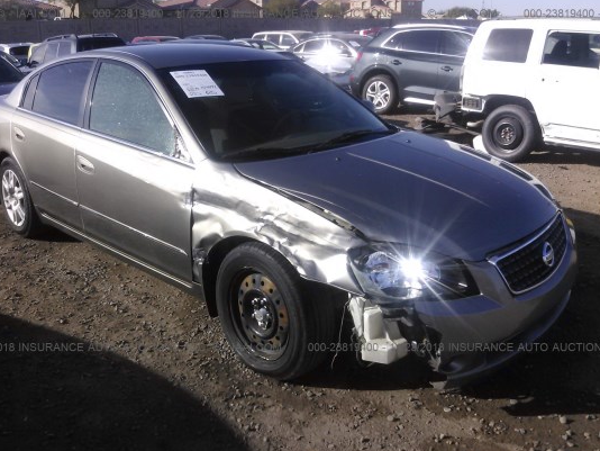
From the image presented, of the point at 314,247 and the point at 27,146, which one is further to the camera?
the point at 27,146

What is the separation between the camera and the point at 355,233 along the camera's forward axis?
3004 mm

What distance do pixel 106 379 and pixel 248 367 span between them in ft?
2.53

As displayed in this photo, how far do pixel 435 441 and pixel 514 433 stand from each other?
0.37m

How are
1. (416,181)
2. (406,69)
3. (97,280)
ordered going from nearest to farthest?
(416,181) → (97,280) → (406,69)

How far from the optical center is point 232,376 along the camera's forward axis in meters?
3.53

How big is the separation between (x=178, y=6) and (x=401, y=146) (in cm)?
7512

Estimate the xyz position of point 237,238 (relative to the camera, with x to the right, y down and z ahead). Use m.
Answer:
(-0.33, 0.07, 3.43)

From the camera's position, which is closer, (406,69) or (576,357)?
(576,357)

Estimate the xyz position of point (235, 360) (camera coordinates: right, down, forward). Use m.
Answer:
(-0.37, 0.76, 3.68)

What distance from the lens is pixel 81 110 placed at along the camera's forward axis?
4.56 metres

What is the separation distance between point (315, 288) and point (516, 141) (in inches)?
240

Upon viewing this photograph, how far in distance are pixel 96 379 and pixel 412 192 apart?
1969 mm

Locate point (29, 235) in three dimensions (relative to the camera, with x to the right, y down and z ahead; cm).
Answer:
(-232, 9, 555)

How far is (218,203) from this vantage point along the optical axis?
3.46 meters

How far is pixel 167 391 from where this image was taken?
11.1 feet

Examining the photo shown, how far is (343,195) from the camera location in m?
3.24

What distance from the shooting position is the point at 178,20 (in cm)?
3754

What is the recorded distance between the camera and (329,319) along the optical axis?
3.14 meters

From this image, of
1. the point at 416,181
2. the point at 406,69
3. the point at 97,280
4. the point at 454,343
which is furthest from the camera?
the point at 406,69

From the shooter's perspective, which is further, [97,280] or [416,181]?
[97,280]

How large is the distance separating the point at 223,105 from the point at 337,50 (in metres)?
12.5

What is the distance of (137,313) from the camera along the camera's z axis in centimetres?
426
